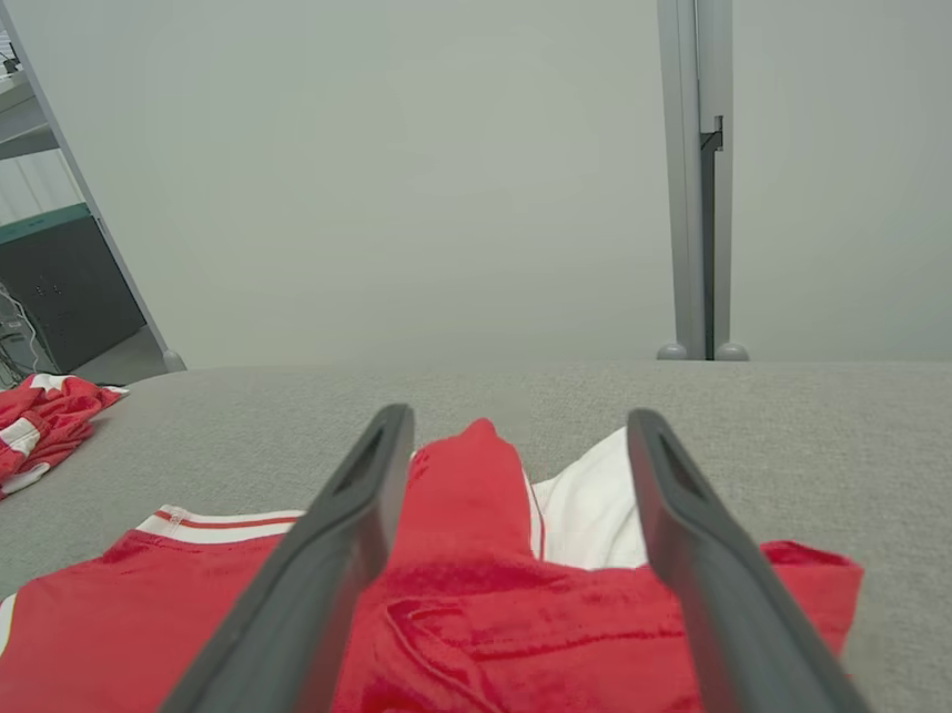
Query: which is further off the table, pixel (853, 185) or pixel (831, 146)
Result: pixel (831, 146)
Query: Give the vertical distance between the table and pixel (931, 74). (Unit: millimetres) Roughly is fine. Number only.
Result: 148
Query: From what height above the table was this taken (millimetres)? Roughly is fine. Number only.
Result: 174
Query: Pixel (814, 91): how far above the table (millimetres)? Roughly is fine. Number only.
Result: 148
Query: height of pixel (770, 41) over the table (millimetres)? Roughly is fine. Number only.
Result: 196
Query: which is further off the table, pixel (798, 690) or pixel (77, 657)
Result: pixel (798, 690)
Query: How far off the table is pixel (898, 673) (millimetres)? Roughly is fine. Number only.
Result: 0
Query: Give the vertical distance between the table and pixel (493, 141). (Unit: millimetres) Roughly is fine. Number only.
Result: 149
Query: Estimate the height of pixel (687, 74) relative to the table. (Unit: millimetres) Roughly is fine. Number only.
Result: 180
